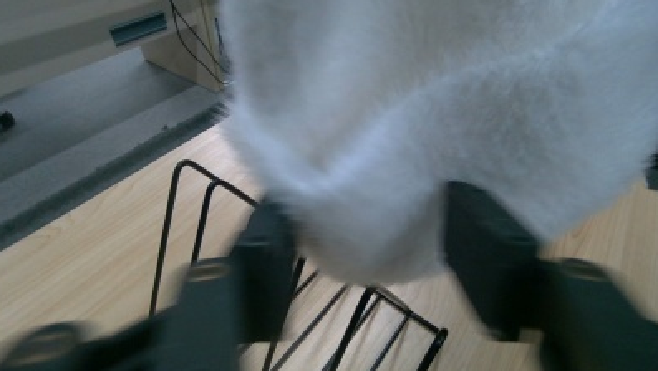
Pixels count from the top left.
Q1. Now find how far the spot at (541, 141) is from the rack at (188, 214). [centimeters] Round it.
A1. I get 38 cm.

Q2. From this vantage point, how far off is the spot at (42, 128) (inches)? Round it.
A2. I'd say 58 in.

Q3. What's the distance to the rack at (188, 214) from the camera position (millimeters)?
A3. Roughly 402 mm from the viewpoint.

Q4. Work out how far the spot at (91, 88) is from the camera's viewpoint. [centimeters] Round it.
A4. Around 169 cm.

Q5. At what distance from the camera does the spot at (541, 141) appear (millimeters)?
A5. 93 mm or so.

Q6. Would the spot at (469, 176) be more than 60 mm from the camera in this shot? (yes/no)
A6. yes

